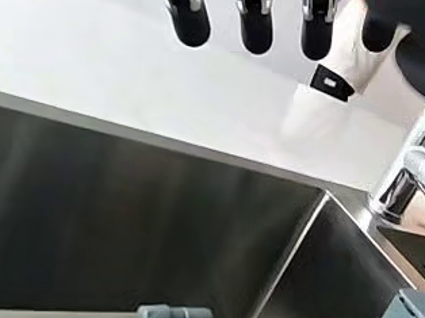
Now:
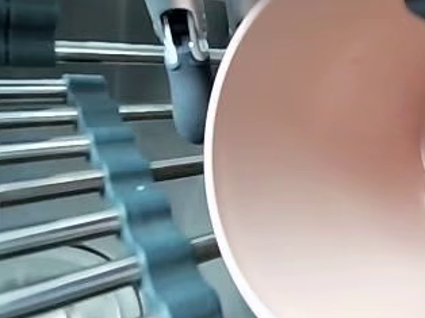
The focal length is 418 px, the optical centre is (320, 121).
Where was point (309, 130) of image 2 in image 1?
out of view
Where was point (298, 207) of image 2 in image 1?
out of view
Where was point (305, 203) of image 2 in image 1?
out of view
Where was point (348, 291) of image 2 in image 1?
out of view
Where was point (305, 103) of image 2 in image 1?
out of view
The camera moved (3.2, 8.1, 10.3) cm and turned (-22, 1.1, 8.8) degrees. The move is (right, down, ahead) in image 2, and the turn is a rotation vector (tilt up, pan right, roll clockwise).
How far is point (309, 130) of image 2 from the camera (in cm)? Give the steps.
Same point in image 1: out of view, so can't triangulate
Depth by eye ≈ 12.8 cm
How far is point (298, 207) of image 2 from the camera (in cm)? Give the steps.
Same point in image 1: out of view, so can't triangulate
Depth by eye ≈ 12.2 cm
